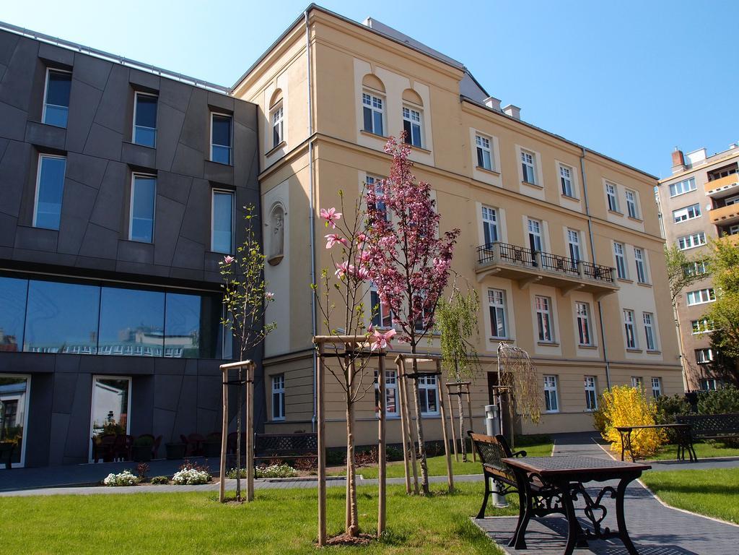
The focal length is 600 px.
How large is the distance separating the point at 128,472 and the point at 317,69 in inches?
605

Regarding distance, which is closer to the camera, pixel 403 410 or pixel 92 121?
pixel 403 410

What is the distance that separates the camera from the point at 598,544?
6.29m

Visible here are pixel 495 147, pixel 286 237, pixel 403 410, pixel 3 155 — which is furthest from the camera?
pixel 495 147

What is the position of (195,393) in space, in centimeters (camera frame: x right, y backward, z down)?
(-606, -2086, 403)

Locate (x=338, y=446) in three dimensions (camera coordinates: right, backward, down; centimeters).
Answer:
(-99, -1936, 544)

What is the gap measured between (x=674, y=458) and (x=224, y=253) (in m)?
16.0

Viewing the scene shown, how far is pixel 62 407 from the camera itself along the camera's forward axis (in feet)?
61.1

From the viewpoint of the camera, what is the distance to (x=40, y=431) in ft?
60.1

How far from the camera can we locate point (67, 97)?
20938mm

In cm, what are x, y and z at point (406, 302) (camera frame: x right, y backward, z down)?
(132, -2130, 88)

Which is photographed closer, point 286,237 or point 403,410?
point 403,410

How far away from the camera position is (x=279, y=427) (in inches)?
836

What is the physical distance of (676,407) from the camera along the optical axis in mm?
20734

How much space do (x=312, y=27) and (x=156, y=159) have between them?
7608 millimetres

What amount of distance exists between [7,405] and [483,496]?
51.4 ft

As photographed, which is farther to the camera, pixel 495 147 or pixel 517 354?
pixel 495 147

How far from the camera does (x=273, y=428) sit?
70.5 feet

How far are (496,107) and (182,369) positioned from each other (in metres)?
21.4

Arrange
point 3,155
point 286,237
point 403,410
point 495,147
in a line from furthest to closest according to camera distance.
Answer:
point 495,147, point 286,237, point 3,155, point 403,410

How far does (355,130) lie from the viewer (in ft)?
74.4

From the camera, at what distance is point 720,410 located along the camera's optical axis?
17.4 m

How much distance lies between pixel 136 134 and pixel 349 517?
1906 centimetres
